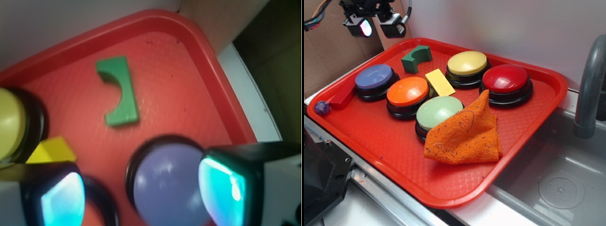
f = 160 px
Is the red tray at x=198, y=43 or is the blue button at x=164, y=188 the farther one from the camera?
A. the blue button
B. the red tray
B.

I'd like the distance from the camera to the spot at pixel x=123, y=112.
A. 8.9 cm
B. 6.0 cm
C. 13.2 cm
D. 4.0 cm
C.

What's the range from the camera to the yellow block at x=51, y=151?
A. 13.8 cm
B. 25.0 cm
A.

